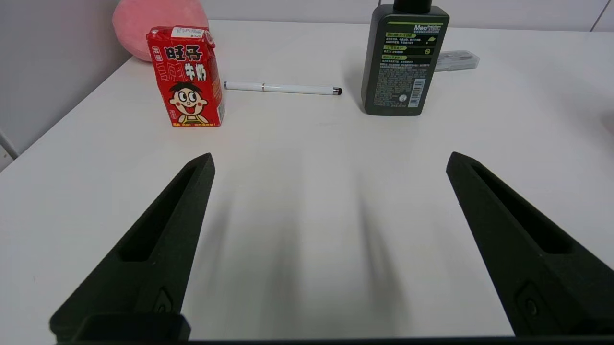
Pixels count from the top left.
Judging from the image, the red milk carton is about 9.0 cm long.
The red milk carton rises 8.9 cm from the tabletop.
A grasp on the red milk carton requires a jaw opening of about 5.3 cm.
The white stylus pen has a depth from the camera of 37.0 cm.
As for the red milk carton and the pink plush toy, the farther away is the pink plush toy.
